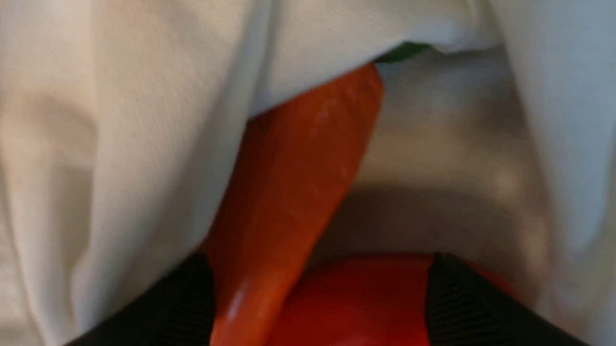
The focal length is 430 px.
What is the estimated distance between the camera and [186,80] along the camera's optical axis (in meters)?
0.09

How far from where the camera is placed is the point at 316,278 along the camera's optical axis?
0.14m

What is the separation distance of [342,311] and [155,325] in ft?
0.22

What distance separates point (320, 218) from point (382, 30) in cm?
5.3

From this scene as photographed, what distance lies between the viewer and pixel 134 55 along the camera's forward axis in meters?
0.09

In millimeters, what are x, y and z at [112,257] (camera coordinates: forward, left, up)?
(94, 42, -17)

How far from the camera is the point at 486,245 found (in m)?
0.15

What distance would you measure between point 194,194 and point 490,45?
88 millimetres

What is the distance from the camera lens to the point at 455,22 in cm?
10.7

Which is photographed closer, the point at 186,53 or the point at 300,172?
the point at 186,53

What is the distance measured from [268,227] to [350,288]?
3.8 cm

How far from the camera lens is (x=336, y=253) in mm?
160

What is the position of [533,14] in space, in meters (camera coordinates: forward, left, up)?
(0.103, -0.053, 0.039)

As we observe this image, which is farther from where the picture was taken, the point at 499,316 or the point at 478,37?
the point at 478,37

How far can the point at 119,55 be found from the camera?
0.09 meters

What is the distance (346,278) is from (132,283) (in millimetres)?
67

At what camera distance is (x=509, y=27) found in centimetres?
10.8

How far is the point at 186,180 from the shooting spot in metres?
0.10

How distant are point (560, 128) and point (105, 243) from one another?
0.11 meters

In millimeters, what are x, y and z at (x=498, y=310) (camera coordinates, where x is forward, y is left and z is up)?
(85, -37, -26)

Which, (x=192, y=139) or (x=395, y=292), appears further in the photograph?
(x=395, y=292)
